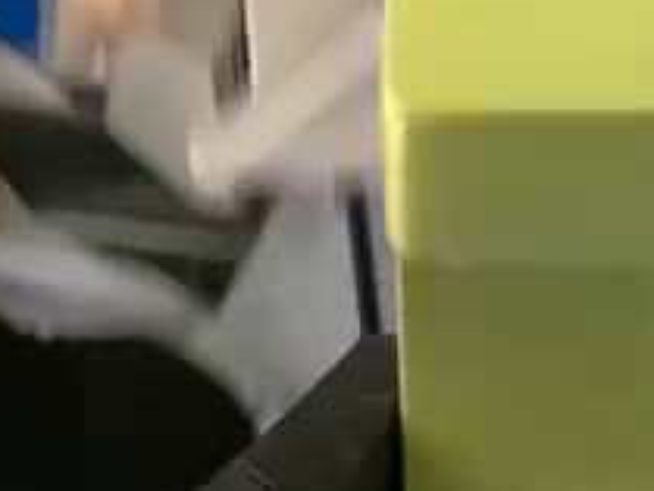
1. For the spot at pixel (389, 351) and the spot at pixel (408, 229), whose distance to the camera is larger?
spot at pixel (389, 351)
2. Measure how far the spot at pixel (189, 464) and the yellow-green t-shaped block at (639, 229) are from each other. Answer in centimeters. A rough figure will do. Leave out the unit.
47
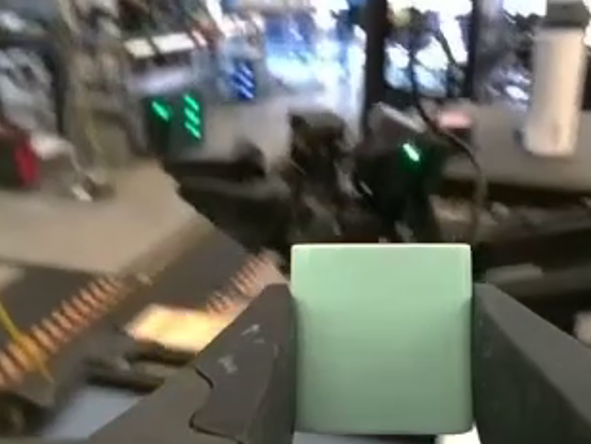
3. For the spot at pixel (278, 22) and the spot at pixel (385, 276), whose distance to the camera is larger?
spot at pixel (278, 22)
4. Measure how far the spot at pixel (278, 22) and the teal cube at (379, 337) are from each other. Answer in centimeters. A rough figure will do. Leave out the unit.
523
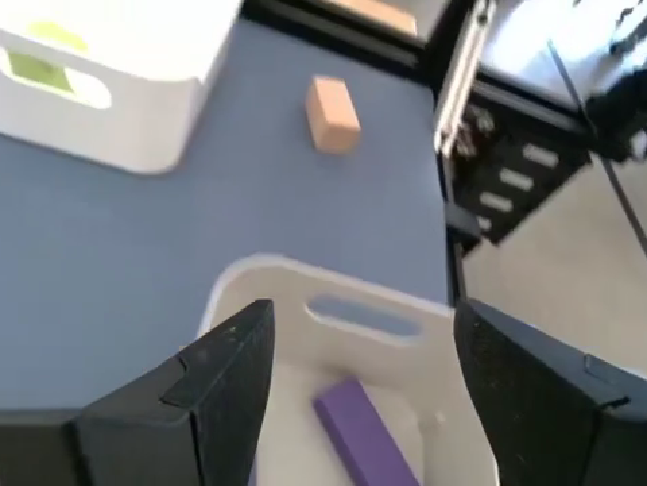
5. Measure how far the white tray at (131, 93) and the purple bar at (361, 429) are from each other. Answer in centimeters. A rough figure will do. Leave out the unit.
21
